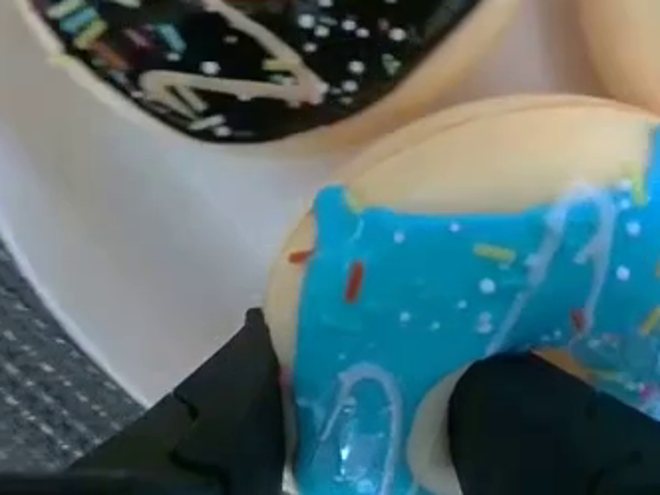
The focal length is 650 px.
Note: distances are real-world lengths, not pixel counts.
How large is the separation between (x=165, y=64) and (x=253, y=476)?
0.054 meters

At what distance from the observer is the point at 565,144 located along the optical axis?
0.256 feet

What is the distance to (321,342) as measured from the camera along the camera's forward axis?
0.270 ft

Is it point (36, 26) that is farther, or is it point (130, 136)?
point (130, 136)

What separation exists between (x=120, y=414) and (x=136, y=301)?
1.61 inches

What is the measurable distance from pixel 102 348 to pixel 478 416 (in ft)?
0.223

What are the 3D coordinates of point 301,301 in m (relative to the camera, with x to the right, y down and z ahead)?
(-0.004, 0.007, 0.082)

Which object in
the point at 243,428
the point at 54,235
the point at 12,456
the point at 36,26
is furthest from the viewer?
the point at 12,456

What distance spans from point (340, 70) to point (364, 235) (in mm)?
23

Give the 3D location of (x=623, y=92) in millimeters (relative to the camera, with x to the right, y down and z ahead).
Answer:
(41, -22, 91)

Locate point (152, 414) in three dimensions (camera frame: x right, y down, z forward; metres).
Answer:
(-0.019, 0.018, 0.069)

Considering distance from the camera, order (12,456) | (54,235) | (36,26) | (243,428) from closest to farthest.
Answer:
(243,428), (36,26), (54,235), (12,456)

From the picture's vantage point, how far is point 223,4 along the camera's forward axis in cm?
8.3

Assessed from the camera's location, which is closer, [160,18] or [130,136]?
[160,18]

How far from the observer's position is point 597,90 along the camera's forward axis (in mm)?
100

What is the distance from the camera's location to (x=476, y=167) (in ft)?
0.257

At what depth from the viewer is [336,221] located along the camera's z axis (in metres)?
0.080

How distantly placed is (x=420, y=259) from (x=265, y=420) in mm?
27

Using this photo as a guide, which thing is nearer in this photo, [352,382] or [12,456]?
[352,382]

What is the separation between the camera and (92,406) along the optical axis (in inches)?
5.74

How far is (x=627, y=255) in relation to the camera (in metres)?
0.078

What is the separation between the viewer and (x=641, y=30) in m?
0.083

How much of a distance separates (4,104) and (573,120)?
0.289 feet
